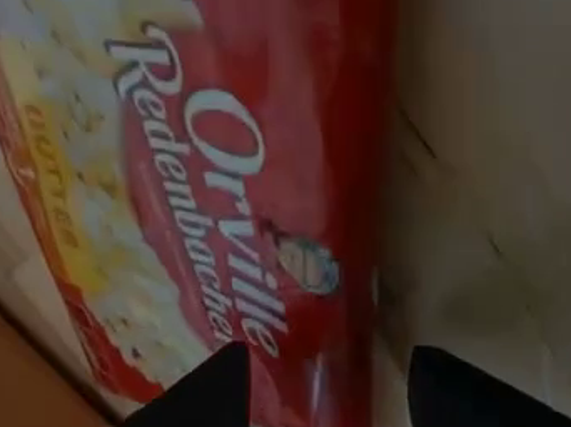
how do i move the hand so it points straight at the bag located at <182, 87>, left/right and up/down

1.1 in left, 2.1 in up

